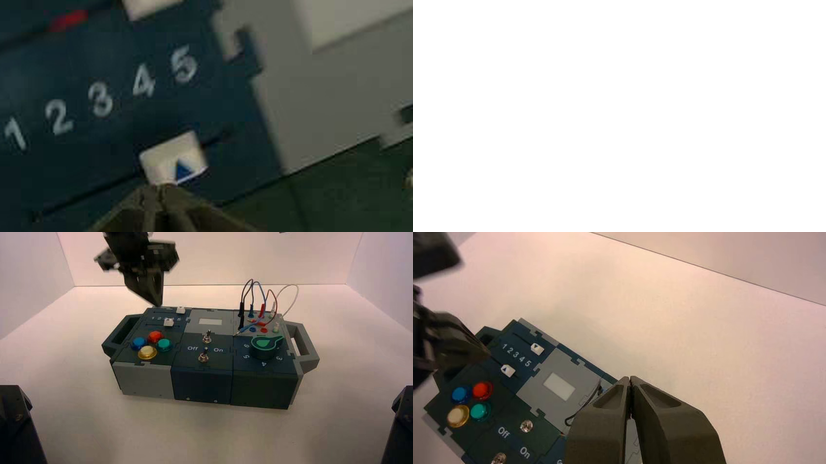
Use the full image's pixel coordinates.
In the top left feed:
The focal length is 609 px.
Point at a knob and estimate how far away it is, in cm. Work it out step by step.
Position in the image: (177, 160)
Edges: (144, 174), (202, 149)
Size in the image = sqrt((202 - 144)^2 + (174 - 149)^2) = 63 px
Real size: about 2.1 cm
Distance = focal length * real size / size in the image = 609 * 2.1 / 63 = 20.3 cm
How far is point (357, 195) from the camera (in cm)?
21.4
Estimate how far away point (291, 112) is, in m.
0.209
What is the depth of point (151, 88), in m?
0.202
